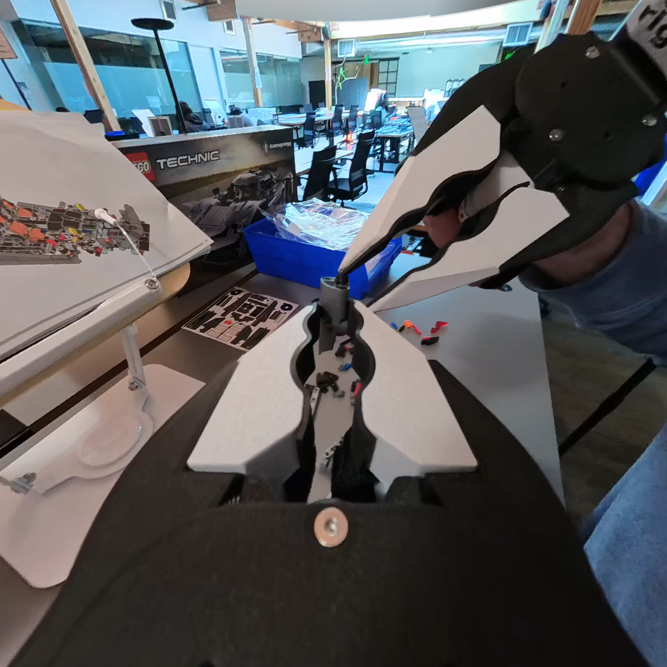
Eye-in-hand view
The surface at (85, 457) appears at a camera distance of 12.3 inches.
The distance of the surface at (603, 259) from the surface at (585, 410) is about 68.1 inches.
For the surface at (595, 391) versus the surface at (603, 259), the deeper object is the surface at (595, 391).
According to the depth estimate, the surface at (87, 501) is 11.2 inches from the camera.
